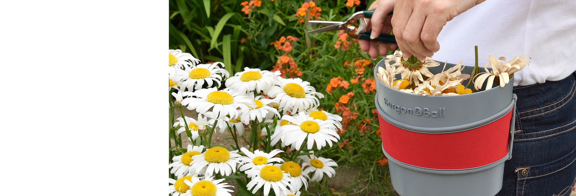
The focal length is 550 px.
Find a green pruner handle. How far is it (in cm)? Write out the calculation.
Pixel: (379, 38)
Edge pixels: (360, 35), (395, 39)
Span in the image = sqrt((395 - 360)^2 + (39 - 35)^2) = 35 px
True span: about 5.6 cm
Distance = focal length * true span / span in the image = 550 * 5.6 / 35 = 88.0 cm
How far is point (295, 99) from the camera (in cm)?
86.8
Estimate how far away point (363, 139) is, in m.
1.070
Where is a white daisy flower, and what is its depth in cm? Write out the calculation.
Pixel: (218, 102)
Edge pixels: (182, 100), (255, 105)
Span in the image = sqrt((255 - 182)^2 + (105 - 100)^2) = 73 px
True span: about 10.1 cm
Distance = focal length * true span / span in the image = 550 * 10.1 / 73 = 76.1 cm
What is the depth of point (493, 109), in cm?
61.4
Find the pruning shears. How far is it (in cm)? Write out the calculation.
Pixel: (353, 29)
Edge pixels: (308, 22), (393, 35)
Span in the image = sqrt((393 - 308)^2 + (35 - 22)^2) = 86 px
True span: about 14.5 cm
Distance = focal length * true span / span in the image = 550 * 14.5 / 86 = 92.7 cm
